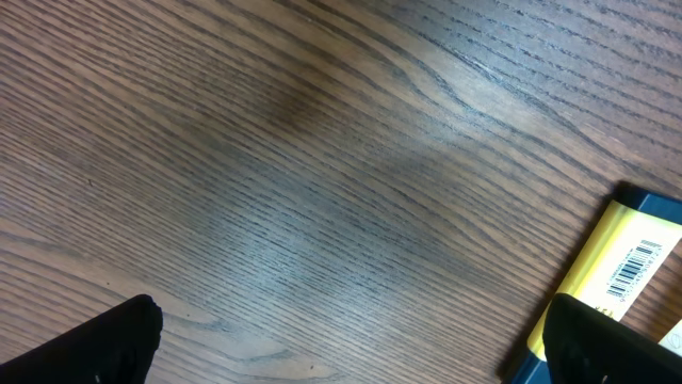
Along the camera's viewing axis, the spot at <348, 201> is 15 centimetres out.
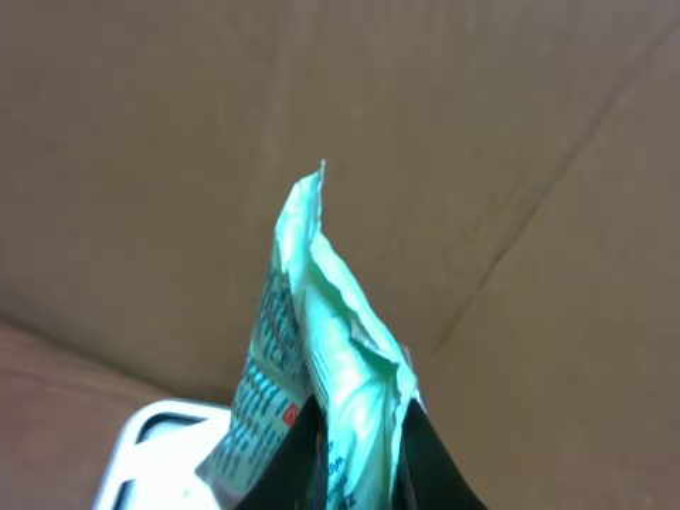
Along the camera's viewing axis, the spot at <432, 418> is 34 centimetres out.
